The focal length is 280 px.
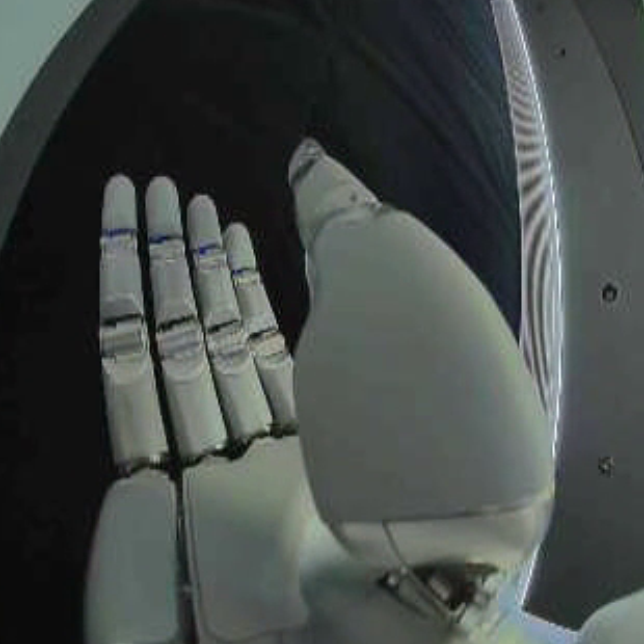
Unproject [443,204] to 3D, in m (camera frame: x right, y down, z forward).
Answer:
(0.466, -0.348, 0.961)

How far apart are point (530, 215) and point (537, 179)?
8.31 inches

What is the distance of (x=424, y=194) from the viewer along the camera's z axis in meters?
0.896

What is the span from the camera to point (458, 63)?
1.058 meters

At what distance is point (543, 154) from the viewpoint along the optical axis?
1319 millimetres

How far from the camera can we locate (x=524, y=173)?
4.581 ft

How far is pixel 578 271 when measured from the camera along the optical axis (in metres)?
1.178

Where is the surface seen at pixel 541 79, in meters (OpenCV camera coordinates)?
(1.552, -1.288, 1.265)

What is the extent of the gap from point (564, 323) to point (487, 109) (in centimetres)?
108.8

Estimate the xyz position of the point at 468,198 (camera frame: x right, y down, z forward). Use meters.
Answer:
(0.643, -0.416, 1.064)

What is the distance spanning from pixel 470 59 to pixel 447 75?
1.301 feet

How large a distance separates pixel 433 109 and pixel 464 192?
0.316 meters

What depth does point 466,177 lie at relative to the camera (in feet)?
3.471

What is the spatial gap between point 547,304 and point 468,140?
0.893 metres

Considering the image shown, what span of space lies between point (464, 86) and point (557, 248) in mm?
952

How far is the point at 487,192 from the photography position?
3.823 ft

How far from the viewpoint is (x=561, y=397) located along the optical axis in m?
1.238

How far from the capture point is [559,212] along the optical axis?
127.4cm
